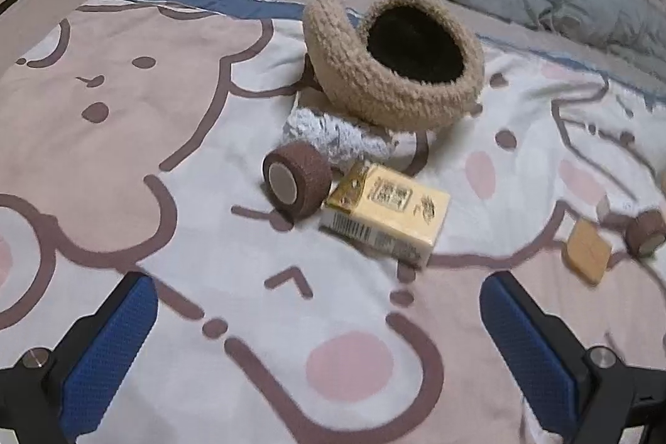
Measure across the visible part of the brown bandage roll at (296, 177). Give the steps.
Real size: about 4.7 cm
Edge pixels: (275, 149), (319, 208)
Apparent size = sqrt((319 - 275)^2 + (208 - 149)^2) = 74 px
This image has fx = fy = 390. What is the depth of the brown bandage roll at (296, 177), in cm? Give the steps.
Depth = focal length * real size / apparent size = 390 * 4.7 / 74 = 24.8 cm
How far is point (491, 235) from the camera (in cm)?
25.5
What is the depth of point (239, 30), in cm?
38.6
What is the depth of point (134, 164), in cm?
26.5
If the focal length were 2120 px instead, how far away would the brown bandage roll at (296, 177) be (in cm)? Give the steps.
Depth = focal length * real size / apparent size = 2120 * 4.7 / 74 = 134.6 cm
